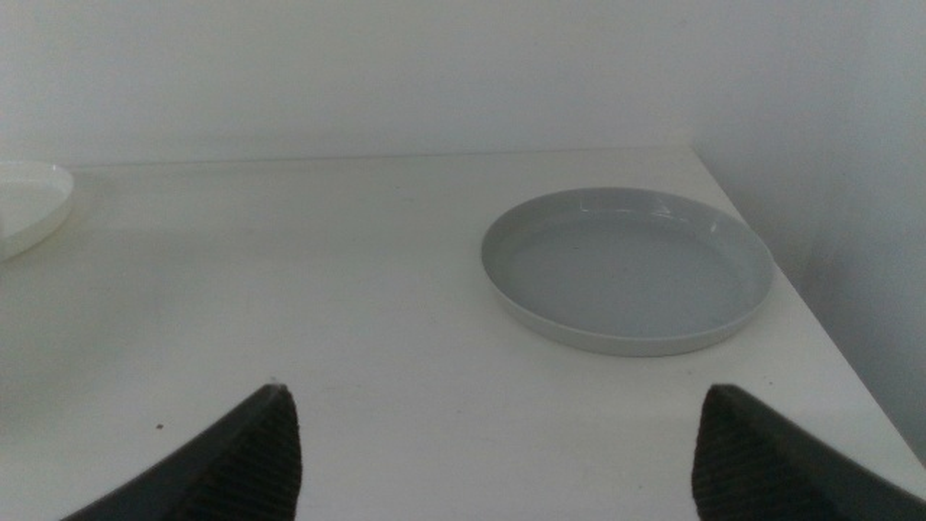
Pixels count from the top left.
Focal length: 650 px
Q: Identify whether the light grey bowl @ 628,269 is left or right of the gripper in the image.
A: Right
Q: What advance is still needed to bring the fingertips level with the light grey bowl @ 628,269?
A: Approx. 0.309 m
